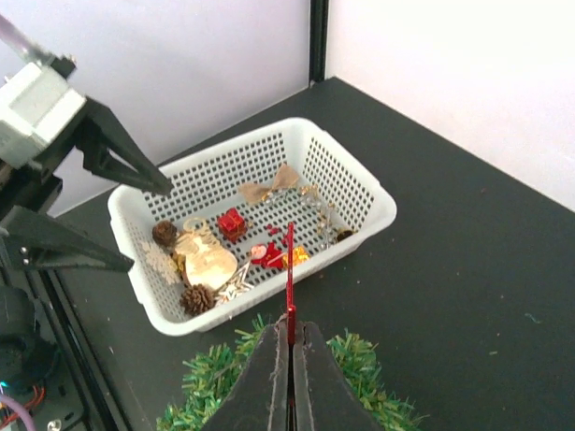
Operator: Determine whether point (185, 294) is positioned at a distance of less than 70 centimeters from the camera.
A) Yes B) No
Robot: A) Yes
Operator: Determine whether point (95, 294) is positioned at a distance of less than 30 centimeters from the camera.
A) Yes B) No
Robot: B) No
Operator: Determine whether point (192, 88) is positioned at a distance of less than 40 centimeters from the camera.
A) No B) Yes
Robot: A) No
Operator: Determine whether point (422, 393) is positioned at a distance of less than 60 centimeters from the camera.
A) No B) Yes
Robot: B) Yes
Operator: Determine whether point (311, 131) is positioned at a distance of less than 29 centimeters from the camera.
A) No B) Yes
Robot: A) No
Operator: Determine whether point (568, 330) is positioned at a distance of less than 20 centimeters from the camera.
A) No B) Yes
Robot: A) No
